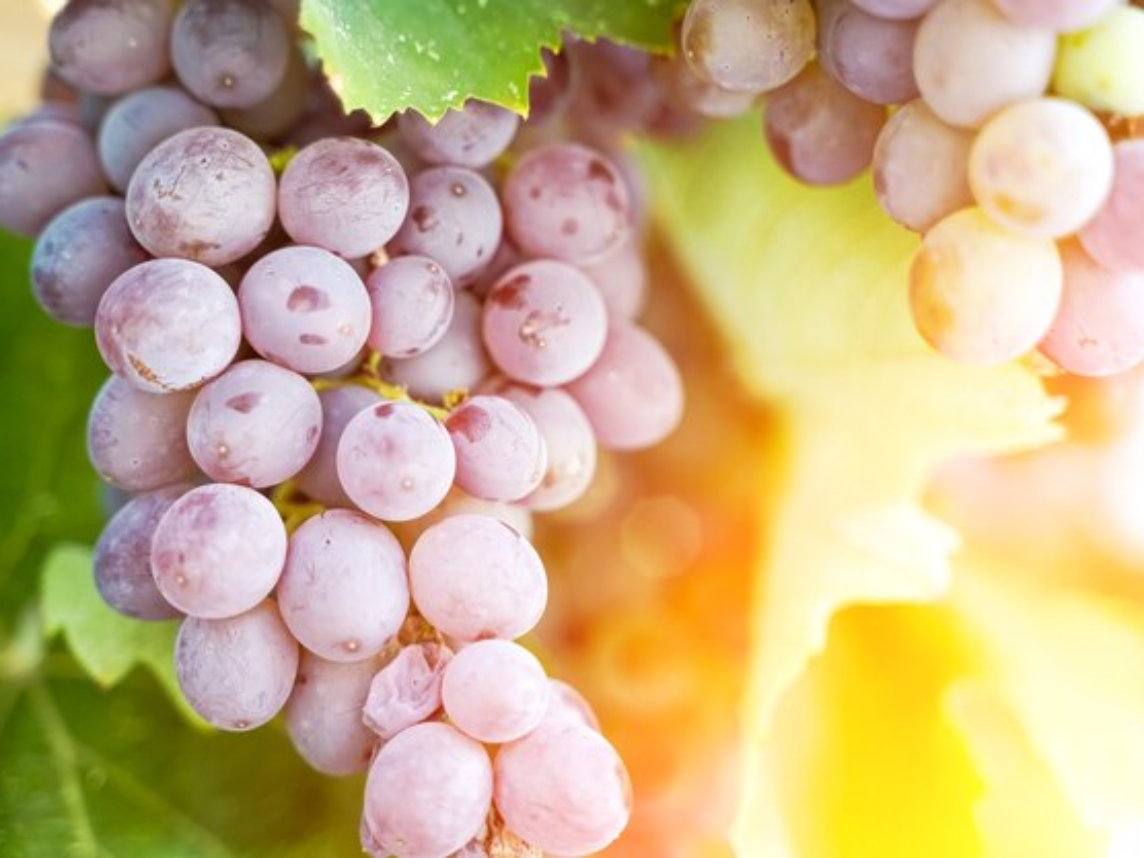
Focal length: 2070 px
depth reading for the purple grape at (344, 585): 26.9 cm
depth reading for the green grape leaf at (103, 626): 33.3 cm
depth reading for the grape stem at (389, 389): 29.3 cm
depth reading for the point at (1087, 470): 35.8 cm
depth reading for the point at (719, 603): 37.3 cm
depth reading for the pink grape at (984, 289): 26.2 cm
